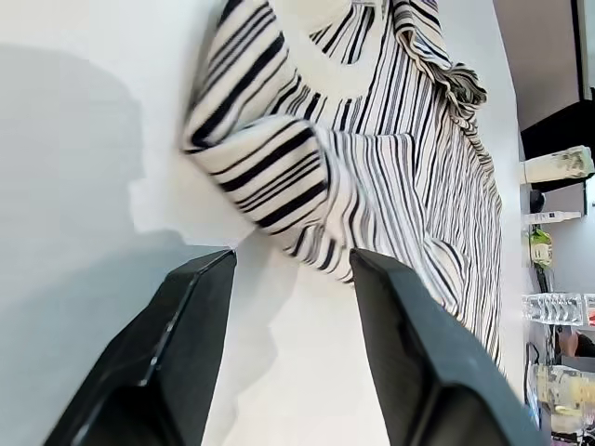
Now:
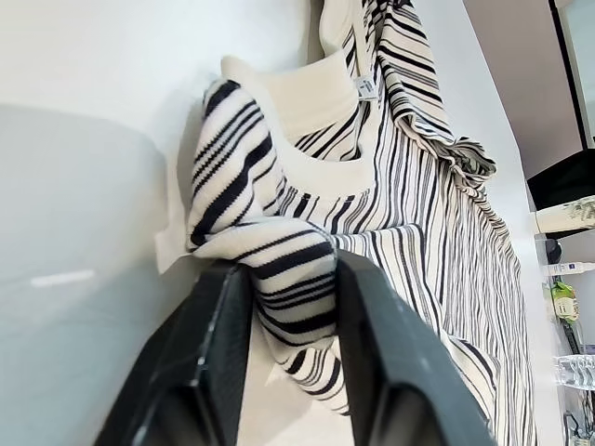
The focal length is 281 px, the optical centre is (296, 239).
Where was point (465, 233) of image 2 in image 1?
[453, 162]
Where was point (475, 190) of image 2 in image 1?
[467, 121]
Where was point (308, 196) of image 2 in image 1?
[318, 95]
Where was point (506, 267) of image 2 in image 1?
[488, 202]
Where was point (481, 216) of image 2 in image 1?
[470, 149]
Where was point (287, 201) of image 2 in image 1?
[300, 99]
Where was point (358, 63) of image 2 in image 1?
out of view
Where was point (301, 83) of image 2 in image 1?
out of view
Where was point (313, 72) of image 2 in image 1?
out of view
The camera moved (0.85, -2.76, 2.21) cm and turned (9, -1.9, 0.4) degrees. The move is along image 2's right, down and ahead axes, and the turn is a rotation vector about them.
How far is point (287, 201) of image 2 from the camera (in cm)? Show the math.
Match in image 1: (300, 99)
Lens distortion: small
Without the rotation = (300, 99) rotated by (-9, 1.9, -0.4) degrees = (308, 150)
Disparity in y = 150 - 201 = -51 px
Pixels from centre = 150 - 239 = -89 px
Depth = (focal length * move down - pixels from centre * move ahead) / disparity = (281 * (-2.76) - (-89) * 2.21) / (-51) = (-775.56 - (-196.69)) / (-51) = -578.87 / (-51) = 11.4 cm
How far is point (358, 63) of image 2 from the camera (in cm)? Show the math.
Match in image 1: out of view, so can't triangulate
Depth ≈ 19.6 cm
